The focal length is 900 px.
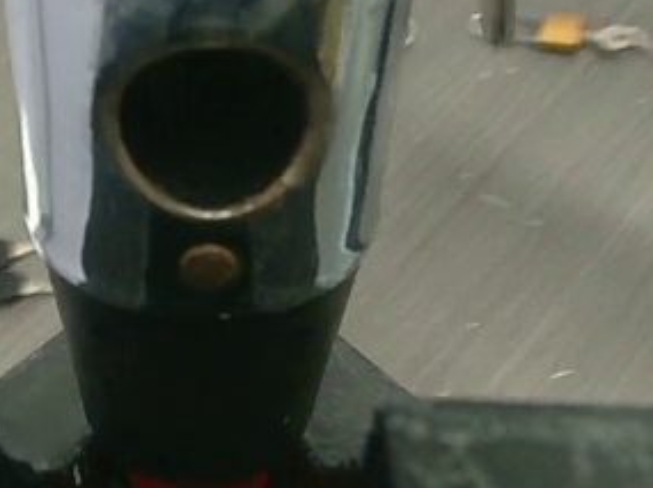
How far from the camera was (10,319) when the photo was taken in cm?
52.4

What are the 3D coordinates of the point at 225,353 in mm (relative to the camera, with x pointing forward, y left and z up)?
(71, 8, -9)

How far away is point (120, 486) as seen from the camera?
7.6 cm

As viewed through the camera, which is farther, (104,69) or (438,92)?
(438,92)

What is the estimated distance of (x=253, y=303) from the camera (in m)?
0.068

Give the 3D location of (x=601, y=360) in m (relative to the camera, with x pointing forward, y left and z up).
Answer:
(0.491, -0.140, -0.059)

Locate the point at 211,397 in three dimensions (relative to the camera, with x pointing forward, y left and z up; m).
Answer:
(0.074, 0.009, -0.012)

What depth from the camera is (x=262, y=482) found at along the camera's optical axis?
0.082 m

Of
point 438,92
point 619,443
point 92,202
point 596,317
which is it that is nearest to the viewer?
point 619,443

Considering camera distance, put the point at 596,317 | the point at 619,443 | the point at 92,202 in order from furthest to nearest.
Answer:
the point at 596,317
the point at 92,202
the point at 619,443

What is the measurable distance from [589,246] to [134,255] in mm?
494

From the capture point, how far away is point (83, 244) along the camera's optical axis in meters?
0.065

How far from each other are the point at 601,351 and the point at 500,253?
0.250 feet

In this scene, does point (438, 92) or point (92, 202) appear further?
point (438, 92)

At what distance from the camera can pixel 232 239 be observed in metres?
0.064

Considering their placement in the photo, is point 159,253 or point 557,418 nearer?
point 557,418

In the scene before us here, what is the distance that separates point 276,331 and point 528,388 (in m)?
0.433

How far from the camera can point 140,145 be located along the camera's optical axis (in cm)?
5.9

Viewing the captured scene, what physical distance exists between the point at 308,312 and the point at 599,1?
63.0cm

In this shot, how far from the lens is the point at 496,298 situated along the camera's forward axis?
0.516 m

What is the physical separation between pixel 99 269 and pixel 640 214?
515 millimetres

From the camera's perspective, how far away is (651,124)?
1.898 ft
